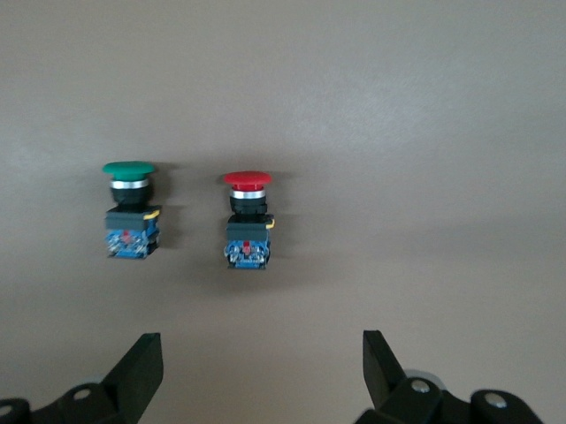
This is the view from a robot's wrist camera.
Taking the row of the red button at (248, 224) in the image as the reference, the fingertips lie below it.
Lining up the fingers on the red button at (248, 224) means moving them 0.018 m left and 0.037 m up.
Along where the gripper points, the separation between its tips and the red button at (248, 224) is 0.120 m.
